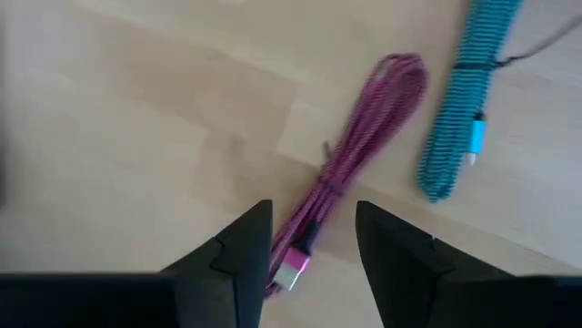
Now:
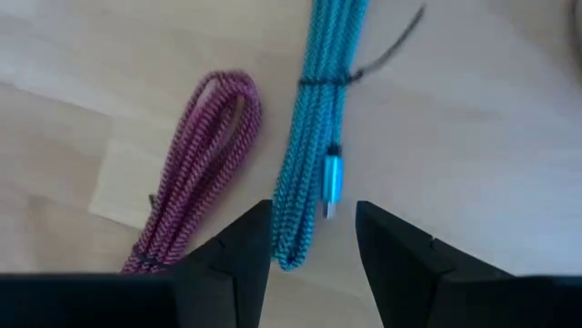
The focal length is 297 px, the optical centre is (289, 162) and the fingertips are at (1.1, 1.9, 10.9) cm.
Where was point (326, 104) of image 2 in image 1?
[479, 82]
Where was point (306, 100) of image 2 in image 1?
[464, 80]
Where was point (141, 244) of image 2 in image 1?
[323, 176]
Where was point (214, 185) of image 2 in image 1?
[381, 140]
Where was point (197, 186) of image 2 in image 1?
[369, 140]
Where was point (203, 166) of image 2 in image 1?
[376, 126]
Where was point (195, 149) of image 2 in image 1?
[372, 113]
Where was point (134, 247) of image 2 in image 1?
[318, 177]
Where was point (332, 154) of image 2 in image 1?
[477, 119]
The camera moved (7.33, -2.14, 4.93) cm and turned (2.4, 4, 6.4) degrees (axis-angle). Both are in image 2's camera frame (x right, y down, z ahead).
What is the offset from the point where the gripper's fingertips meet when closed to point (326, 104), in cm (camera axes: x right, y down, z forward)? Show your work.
In image 1: (479, 82)
Lens distortion: small
With the camera's turn undone = (479, 82) rotated by (-2.4, -4, -6.4) degrees = (440, 80)
Parallax in x = 440 - 326 = 114 px
Pixels from centre = 440 - 289 = 151 px
Depth = (focal length · move right - pixels from centre · move ahead) / parallax = (297 · 7.33 - 151 · 4.93) / 114 = (2177.01 - 744.43) / 114 = 1432.58 / 114 = 12.6 cm
Right of the camera = (x - centre x) · depth / focal length = (326 - 289) · 12.6 / 297 = 1.6 cm
Down from the camera = (y - centre y) · depth / focal length = (104 - 162) · 12.6 / 297 = -2.5 cm
Offset = (right, down, depth) - fingertips = (1.6, -2.5, 12.6) - (1.1, 1.9, 10.9) = (0.5, -4.4, 1.7) cm
If I closed now, would that point be between the fingertips? no
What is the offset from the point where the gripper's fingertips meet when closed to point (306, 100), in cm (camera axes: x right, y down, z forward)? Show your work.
In image 1: (464, 80)
Lens distortion: small
With the camera's turn undone = (464, 80) rotated by (-2.4, -4, -6.4) degrees = (426, 79)
Parallax in x = 426 - 306 = 120 px
Pixels from centre = 426 - 289 = 137 px
Depth = (focal length · move right - pixels from centre · move ahead) / parallax = (297 · 7.33 - 137 · 4.93) / 120 = (2177.01 - 675.41) / 120 = 1501.6 / 120 = 12.5 cm
Right of the camera = (x - centre x) · depth / focal length = (306 - 289) · 12.5 / 297 = 0.7 cm
Down from the camera = (y - centre y) · depth / focal length = (100 - 162) · 12.5 / 297 = -2.6 cm
Offset = (right, down, depth) - fingertips = (0.7, -2.6, 12.5) - (1.1, 1.9, 10.9) = (-0.4, -4.5, 1.6) cm
If I closed now, would that point be between the fingertips? no
